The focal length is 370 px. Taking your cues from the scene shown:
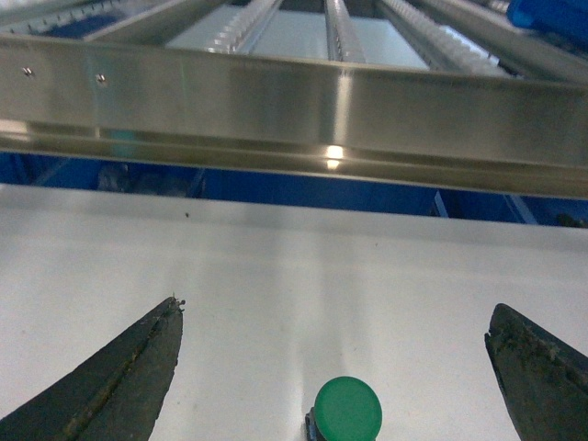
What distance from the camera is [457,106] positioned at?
0.929 ft

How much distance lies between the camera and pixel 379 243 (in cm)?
38.9

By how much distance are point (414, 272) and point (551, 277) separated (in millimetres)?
149

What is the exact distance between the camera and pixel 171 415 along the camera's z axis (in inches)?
10.18

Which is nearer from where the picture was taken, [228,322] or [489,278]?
[228,322]

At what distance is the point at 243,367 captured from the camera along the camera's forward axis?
286 millimetres

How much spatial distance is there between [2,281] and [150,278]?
0.423 feet

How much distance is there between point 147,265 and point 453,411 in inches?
11.39

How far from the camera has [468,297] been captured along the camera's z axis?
352mm

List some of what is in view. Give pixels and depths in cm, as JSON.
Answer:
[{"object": "green button", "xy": [348, 410], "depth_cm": 19.9}]

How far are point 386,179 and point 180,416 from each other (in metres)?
0.25

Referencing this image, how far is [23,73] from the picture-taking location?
28.3 cm

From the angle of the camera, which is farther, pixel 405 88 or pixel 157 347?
pixel 405 88

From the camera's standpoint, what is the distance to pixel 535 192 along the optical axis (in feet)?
1.11

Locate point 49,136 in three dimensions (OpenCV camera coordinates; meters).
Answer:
(-0.225, -0.082, 0.326)

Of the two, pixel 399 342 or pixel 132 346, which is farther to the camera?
pixel 399 342

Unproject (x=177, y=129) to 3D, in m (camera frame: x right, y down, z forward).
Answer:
(-0.104, -0.084, 0.310)

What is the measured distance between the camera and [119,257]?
1.155ft
